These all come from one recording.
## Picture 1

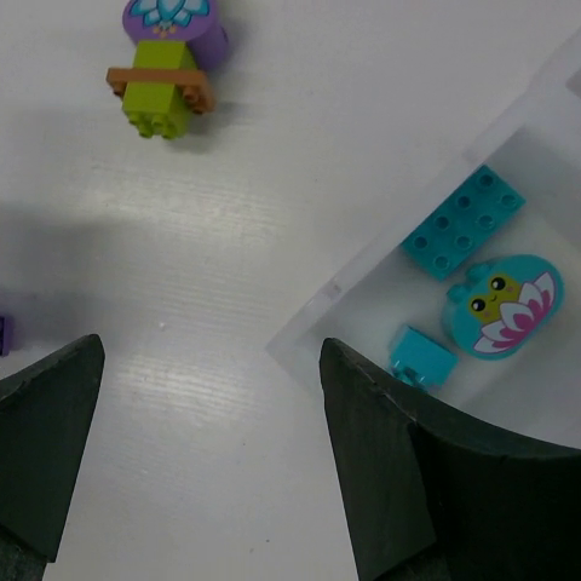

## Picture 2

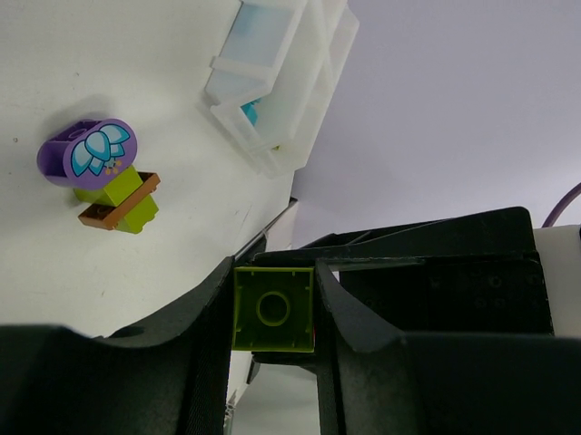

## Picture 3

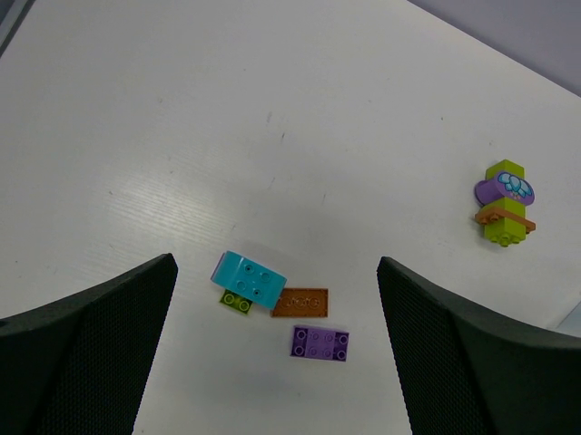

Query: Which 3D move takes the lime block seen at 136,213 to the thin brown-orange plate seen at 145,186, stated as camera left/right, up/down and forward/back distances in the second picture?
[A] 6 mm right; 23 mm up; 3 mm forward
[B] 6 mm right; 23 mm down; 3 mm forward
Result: [A]
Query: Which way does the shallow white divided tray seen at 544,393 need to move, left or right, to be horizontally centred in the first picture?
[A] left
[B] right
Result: [A]
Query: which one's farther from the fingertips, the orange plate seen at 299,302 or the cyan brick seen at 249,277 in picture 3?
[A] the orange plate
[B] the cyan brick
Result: [A]
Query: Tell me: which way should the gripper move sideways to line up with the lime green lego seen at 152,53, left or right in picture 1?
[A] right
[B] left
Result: [B]
